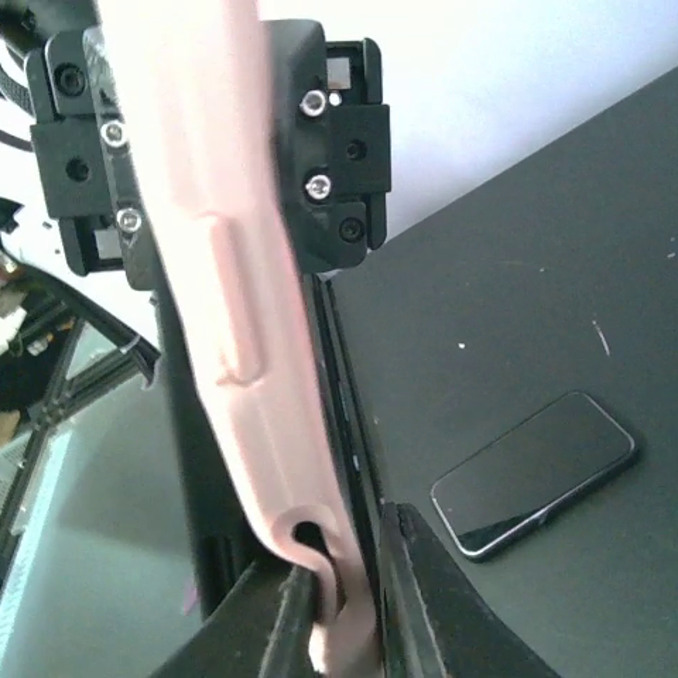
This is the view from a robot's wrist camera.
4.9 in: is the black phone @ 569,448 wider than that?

Nope.

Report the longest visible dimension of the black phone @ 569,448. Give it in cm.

Maybe 14.9 cm.

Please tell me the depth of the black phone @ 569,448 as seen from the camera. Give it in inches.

The camera is 16.1 in from the black phone @ 569,448.

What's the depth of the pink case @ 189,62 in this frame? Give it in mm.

The camera is 52 mm from the pink case @ 189,62.

